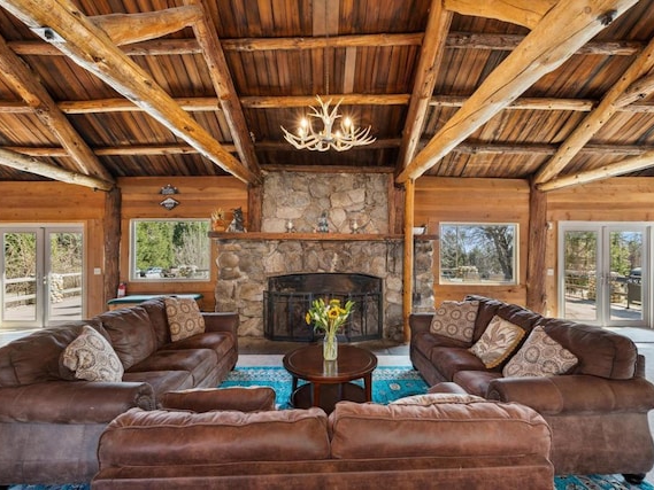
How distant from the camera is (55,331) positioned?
7.57 feet

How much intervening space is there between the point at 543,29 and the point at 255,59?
3.15 meters

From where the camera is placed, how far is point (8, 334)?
214 inches

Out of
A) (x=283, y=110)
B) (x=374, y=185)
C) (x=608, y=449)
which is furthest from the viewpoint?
(x=374, y=185)

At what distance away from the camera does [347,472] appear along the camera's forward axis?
3.29 feet

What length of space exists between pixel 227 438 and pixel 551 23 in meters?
2.55

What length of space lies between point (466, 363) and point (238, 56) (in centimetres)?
419

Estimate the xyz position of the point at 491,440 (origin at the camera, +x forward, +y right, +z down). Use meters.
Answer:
(1.05, 0.57, 0.68)

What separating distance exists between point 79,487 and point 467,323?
3.36 metres

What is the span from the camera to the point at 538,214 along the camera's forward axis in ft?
18.3

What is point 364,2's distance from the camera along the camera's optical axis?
3258 millimetres

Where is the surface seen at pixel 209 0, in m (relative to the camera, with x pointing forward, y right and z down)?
(3.27, -1.24, -2.59)

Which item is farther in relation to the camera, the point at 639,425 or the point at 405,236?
the point at 405,236

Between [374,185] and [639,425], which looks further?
[374,185]

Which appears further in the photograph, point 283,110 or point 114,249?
point 114,249

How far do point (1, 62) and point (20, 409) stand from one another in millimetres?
3943

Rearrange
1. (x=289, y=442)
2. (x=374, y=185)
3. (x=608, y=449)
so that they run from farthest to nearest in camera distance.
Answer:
(x=374, y=185) > (x=608, y=449) > (x=289, y=442)

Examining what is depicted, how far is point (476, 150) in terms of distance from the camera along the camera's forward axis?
196 inches

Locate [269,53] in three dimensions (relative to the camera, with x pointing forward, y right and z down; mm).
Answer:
(3761, -698, -2349)

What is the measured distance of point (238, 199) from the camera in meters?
5.63

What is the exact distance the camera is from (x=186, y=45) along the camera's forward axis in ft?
11.4

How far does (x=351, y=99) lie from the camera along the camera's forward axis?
4.03 meters

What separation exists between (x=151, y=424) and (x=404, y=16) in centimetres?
417
